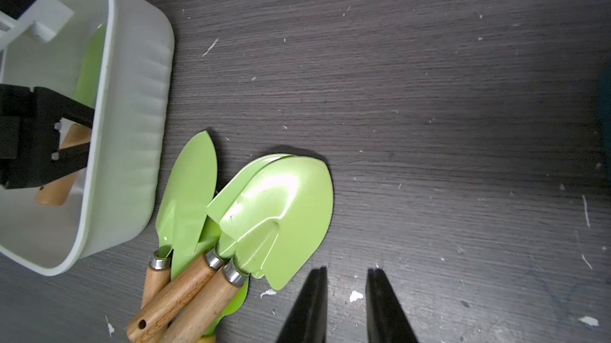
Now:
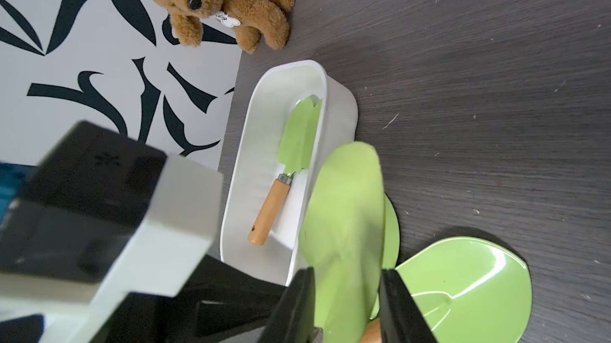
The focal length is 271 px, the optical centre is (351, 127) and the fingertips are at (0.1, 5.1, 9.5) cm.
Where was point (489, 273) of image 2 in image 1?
[301, 181]
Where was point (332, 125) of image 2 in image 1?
[130, 46]
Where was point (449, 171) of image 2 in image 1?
[264, 93]
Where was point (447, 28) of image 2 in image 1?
out of view
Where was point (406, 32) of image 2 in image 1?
out of view
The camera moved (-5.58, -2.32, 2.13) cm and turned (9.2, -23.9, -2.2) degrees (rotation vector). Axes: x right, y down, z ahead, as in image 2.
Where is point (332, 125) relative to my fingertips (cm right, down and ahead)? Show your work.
In image 1: (130, 46)
Lens distortion: small
Corrected for the turn = (130, 46) rotated by (-9.2, 23.9, 2.2) degrees = (282, 98)
Shift in x = 282 − 332 = -50 px
Pixels from centre = 282 − 351 = -69 px
Depth = (focal length × move right − pixels from centre × move ahead) ÷ shift = (271 × (-5.58) − (-69) × 2.13) ÷ (-50) = (-1512.18 − (-146.97)) ÷ (-50) = -1365.21 ÷ (-50) = 27.3 cm
Right of the camera = (x − centre x) × depth ÷ focal length = (332 − 351) × 27.3 ÷ 271 = -1.9 cm
Down from the camera = (y − centre y) × depth ÷ focal length = (125 − 127) × 27.3 ÷ 271 = -0.2 cm
Offset = (right, down, depth) − fingertips = (-1.9, -0.2, 27.3) − (0.1, 5.1, 9.5) = (-2.0, -5.3, 17.8) cm
Would closing now pinch that exact spot? no
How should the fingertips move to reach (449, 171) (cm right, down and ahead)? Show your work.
In image 1: (264, 93)
Lens distortion: small
Corrected for the turn = (264, 93) rotated by (-9.2, 23.9, 2.2) degrees = (381, 137)
Shift in x = 381 − 449 = -68 px
Pixels from centre = 381 − 351 = 30 px
Depth = (focal length × move right − pixels from centre × move ahead) ÷ shift = (271 × (-5.58) − 30 × 2.13) ÷ (-68) = (-1512.18 − 63.9) ÷ (-68) = -1576.08 ÷ (-68) = 23.2 cm
Right of the camera ≈ 8.4 cm
Down from the camera ≈ 3.5 cm
Offset = (right, down, depth) − fingertips = (8.4, 3.5, 23.2) − (0.1, 5.1, 9.5) = (8.3, -1.6, 13.7) cm
Would closing now pinch that exact spot? no
